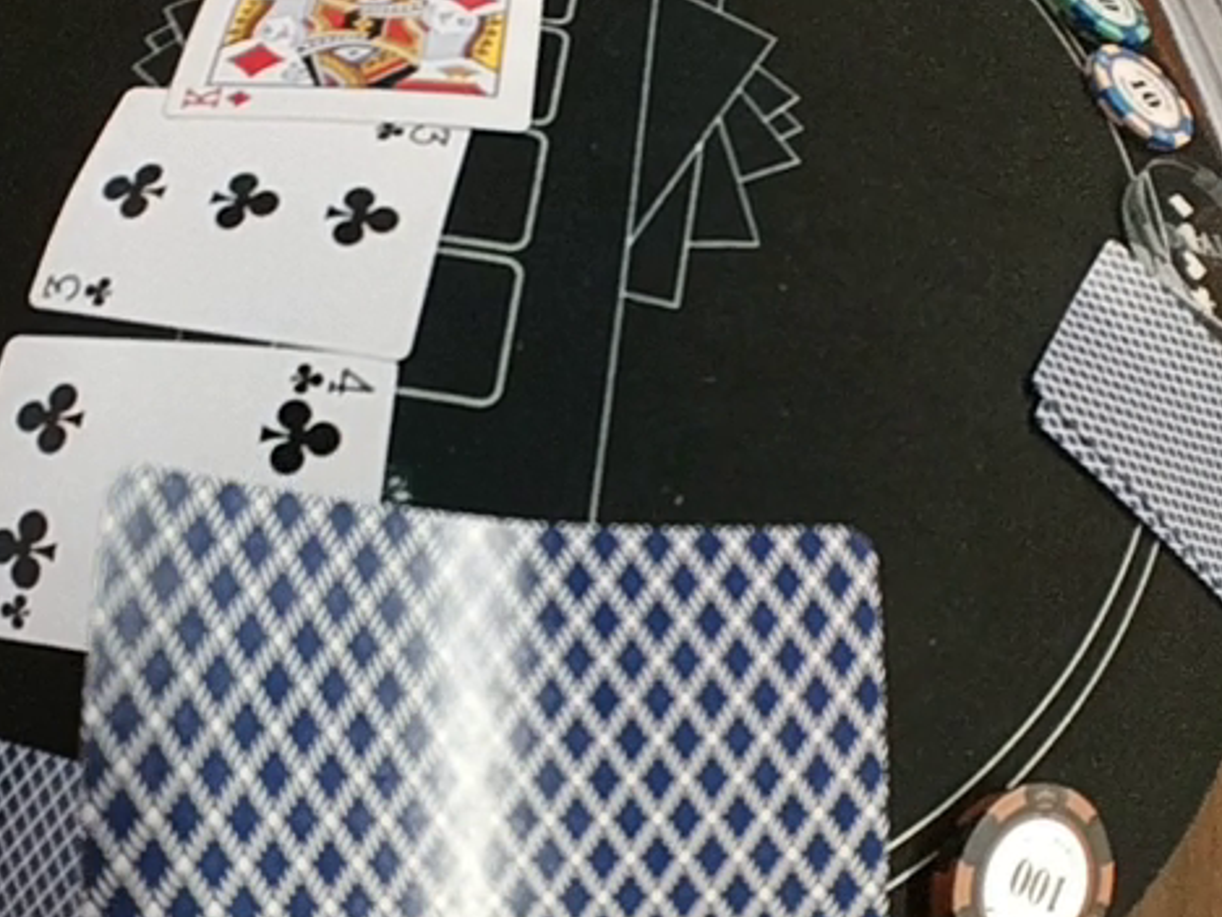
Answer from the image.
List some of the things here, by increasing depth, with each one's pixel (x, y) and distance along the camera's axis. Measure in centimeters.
1. three of clubs card: [322, 236], 17.0 cm
2. blue poker chip: [1129, 87], 20.3 cm

